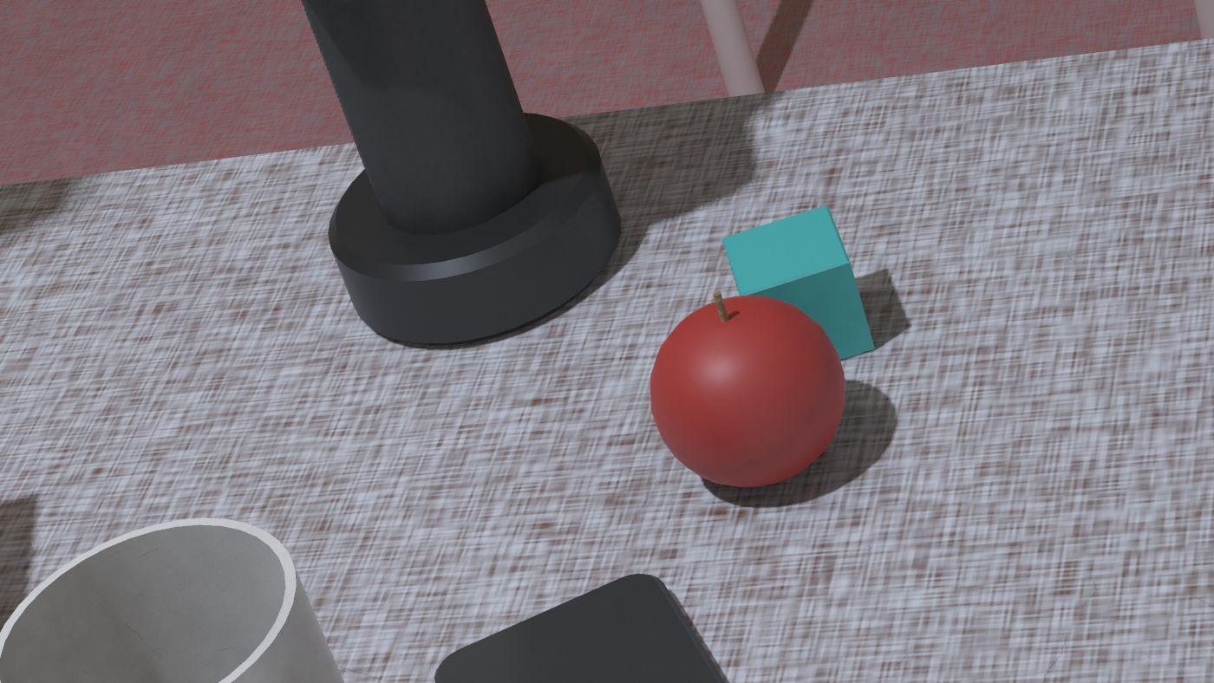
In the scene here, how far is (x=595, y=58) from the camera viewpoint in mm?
2725

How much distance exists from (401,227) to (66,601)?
0.26 meters

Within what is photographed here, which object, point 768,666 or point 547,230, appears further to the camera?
point 547,230

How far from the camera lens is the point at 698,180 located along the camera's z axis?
118.8 centimetres

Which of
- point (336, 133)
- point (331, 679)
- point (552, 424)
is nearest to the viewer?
point (331, 679)

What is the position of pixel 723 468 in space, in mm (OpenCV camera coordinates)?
(36, 39, 1009)

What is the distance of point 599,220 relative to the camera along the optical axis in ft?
3.76

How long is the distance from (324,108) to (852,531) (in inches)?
71.89

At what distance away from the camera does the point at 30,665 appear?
912 mm

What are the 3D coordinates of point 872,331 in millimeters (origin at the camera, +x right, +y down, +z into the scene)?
(87, -3, 1083)

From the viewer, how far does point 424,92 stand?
110.6 centimetres

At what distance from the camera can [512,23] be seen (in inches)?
110.75

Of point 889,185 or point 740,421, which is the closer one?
point 740,421

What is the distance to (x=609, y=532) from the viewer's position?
40.75 inches

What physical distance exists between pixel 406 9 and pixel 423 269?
0.09 m

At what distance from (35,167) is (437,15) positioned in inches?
70.85

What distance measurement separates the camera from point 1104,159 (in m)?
1.13
